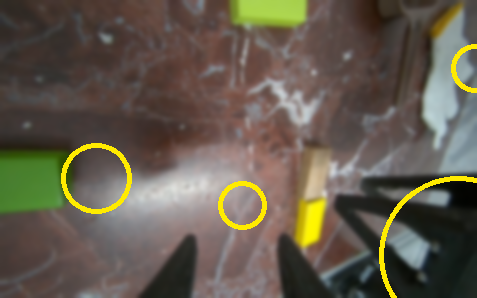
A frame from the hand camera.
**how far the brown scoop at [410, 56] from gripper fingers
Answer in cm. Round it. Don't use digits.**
twenty-eight centimetres

